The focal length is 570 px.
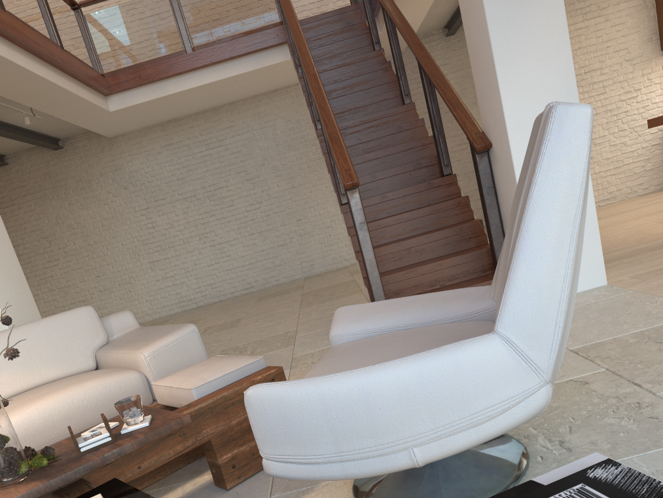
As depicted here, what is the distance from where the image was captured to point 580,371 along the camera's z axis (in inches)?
91.2

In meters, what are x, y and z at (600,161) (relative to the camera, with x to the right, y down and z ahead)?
(3.58, -1.13, 7.94)

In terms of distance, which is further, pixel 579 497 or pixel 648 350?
pixel 648 350

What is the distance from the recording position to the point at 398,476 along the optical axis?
1709 millimetres

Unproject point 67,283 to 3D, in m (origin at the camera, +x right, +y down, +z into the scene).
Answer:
(-4.31, 0.56, 9.35)

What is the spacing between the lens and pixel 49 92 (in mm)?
6463

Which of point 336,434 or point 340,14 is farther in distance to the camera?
point 340,14

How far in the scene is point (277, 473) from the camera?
1365mm

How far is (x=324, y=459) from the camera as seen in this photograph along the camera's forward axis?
1328 millimetres

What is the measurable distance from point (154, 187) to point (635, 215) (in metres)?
6.78

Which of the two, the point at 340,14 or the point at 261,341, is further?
the point at 340,14

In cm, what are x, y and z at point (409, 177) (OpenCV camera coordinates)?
(68, -60, 518)

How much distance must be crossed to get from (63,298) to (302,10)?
229 inches

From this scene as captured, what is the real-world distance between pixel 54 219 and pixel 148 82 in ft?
9.89

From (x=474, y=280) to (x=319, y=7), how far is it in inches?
253

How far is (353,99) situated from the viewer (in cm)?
637

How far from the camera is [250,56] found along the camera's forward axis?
25.9 ft

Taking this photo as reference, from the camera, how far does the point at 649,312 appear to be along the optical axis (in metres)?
2.85

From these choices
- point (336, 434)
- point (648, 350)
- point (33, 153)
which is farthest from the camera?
point (33, 153)

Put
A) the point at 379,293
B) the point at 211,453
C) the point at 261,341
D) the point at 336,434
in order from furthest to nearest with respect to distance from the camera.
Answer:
1. the point at 261,341
2. the point at 379,293
3. the point at 211,453
4. the point at 336,434

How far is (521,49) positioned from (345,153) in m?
1.25

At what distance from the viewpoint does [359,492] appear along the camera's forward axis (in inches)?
68.5

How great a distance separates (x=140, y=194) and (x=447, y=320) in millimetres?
8154
